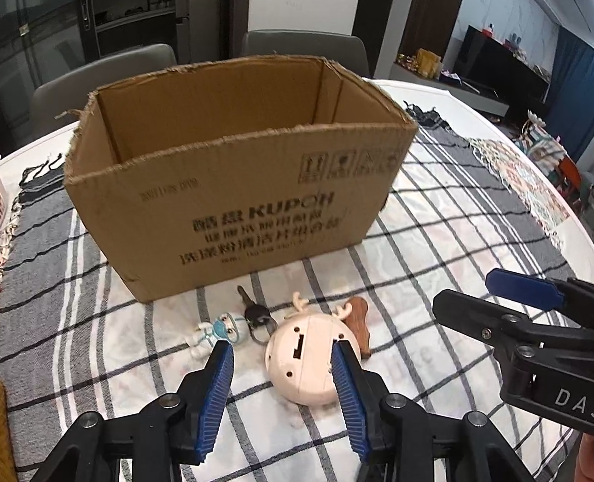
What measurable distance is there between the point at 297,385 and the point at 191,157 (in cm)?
15.5

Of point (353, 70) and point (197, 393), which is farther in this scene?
point (353, 70)

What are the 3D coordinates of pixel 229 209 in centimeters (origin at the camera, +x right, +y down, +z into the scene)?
(-4.2, -2.1, 17.5)

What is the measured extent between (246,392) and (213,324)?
5.9 cm

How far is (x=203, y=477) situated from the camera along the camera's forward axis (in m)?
0.144

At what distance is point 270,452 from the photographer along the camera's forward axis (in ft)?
0.539

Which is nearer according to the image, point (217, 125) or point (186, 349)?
point (186, 349)

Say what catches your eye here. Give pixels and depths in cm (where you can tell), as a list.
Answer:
- small figure charm [222, 333]
- open cardboard box [239, 212]: 18.1 cm
- round pink antlered toy [307, 364]: 18.1 cm

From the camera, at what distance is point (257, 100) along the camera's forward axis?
264mm

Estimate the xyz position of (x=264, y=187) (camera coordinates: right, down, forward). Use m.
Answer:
(-0.019, -0.033, 0.173)

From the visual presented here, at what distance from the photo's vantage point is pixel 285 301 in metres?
0.245

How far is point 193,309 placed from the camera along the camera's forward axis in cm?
22.9

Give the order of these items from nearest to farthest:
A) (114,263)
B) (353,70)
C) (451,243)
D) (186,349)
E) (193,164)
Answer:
1. (193,164)
2. (114,263)
3. (186,349)
4. (451,243)
5. (353,70)

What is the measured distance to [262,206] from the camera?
18.7 centimetres

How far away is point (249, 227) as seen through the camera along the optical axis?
0.654 ft

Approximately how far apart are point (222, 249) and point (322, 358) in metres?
0.109

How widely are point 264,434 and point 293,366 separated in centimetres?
6.1

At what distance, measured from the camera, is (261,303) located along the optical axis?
0.241m
